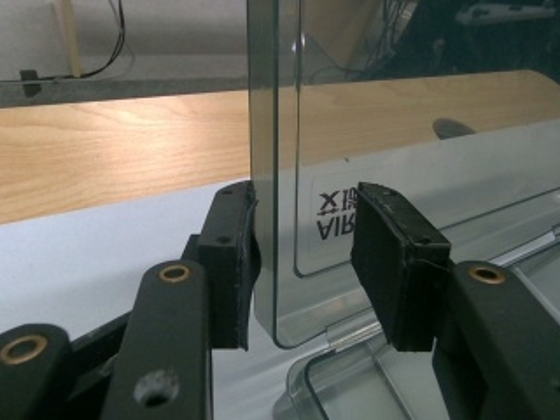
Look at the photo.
- How far does the surface at (x=335, y=153) lie from the point of view of this shot?
- 99 millimetres
- the depth at the surface at (x=133, y=216)?
- 164 millimetres
- Under 200 millimetres from the camera, the surface at (x=111, y=280)? Return a boolean.
- True
- If you measured from the camera, would the surface at (x=51, y=105) or the surface at (x=436, y=111) be closer?
- The surface at (x=436, y=111)
- In terms of depth, which comes first from the camera: the surface at (x=459, y=151) or the surface at (x=210, y=144)?
- The surface at (x=459, y=151)
